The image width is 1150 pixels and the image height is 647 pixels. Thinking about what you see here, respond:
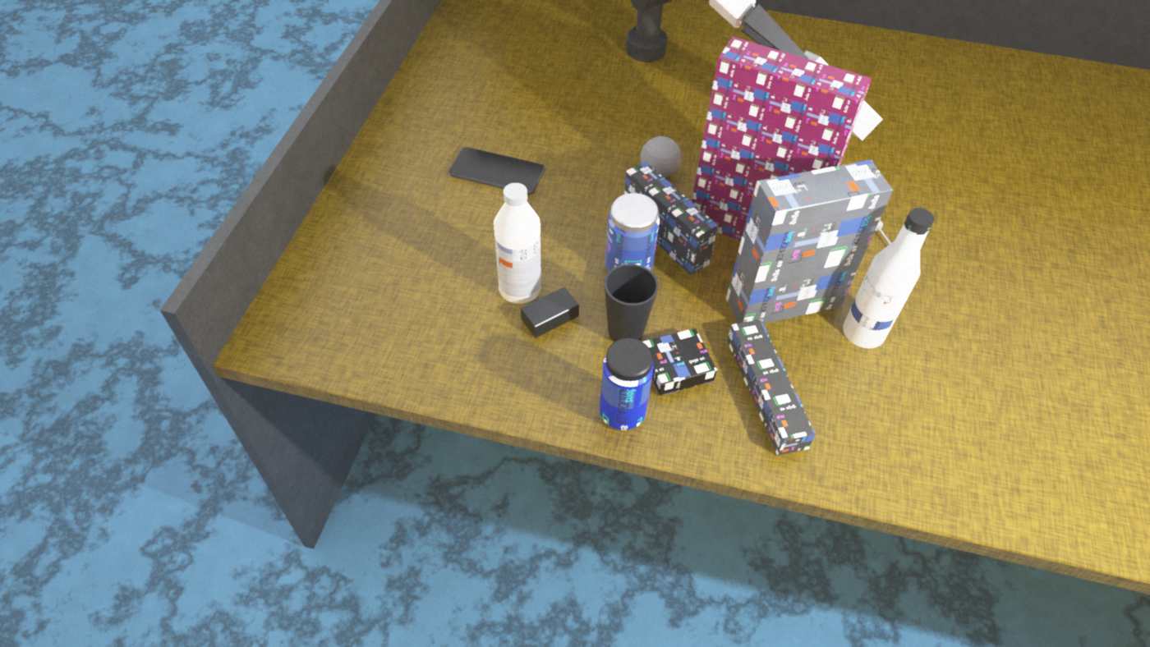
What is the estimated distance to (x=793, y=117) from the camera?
1.078 metres

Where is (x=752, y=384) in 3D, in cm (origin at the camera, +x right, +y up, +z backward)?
(23.5, -8.1, -110.0)

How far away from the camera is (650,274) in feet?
3.613

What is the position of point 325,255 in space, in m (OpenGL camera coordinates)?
(-0.375, 0.102, -1.246)

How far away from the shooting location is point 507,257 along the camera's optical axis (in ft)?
3.684

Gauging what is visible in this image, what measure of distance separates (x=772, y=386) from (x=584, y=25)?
2.937 feet

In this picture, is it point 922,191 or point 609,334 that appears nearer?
point 609,334

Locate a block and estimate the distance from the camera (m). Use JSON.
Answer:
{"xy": [549, 312], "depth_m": 1.154}

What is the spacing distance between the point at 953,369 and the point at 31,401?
5.990 feet

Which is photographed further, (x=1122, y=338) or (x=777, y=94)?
(x=1122, y=338)

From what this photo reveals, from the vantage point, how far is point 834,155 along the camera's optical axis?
1.090 metres

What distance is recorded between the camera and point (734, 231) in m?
1.273

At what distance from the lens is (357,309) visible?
3.887 feet

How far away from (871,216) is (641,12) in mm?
666

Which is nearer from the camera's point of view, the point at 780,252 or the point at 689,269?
the point at 780,252

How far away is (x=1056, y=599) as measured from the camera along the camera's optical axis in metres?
1.580

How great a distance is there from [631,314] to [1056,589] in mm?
1123

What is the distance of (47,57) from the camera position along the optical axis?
253.2 centimetres
